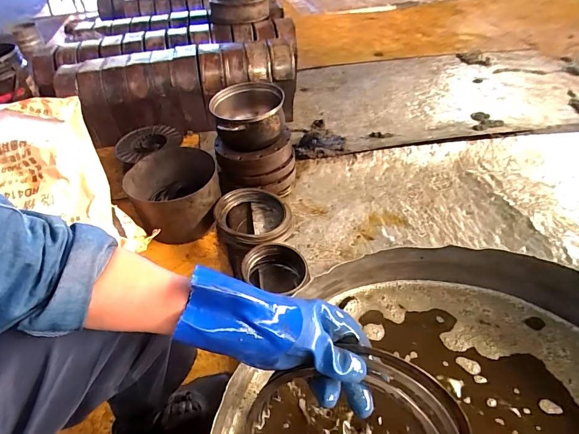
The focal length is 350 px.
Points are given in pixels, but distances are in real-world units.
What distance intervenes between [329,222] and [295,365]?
66.4cm

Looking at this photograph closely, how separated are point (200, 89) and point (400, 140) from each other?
2.524ft

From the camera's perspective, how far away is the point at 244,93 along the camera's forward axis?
1.053 m

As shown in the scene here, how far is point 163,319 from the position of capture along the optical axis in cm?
33.4

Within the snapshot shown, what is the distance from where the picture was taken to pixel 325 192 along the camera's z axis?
110.0 centimetres

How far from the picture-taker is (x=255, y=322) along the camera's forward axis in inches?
12.87

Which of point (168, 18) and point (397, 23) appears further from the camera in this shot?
point (397, 23)

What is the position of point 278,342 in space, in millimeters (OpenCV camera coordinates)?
(-12, 122, 341)

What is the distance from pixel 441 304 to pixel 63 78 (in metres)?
1.501

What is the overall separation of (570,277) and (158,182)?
38.50 inches

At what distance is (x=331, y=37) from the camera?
92.32 inches

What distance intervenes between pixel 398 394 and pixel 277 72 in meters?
1.187

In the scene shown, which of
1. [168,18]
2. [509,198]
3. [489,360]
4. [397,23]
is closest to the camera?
[489,360]

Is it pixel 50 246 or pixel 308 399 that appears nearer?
pixel 50 246

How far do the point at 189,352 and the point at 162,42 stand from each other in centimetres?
131.4

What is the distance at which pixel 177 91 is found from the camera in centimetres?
123.8

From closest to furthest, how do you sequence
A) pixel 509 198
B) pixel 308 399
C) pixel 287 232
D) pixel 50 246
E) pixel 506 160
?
pixel 50 246 < pixel 308 399 < pixel 287 232 < pixel 509 198 < pixel 506 160

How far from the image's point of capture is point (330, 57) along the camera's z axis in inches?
74.98

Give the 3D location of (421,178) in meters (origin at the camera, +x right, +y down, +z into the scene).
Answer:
(0.415, -0.125, 1.168)

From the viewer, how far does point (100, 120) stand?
1285 millimetres

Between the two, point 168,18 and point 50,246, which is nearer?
point 50,246

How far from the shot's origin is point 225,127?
0.916 metres

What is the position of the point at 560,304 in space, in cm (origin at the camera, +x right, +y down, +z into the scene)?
(36.5, 11.9, 51.4)
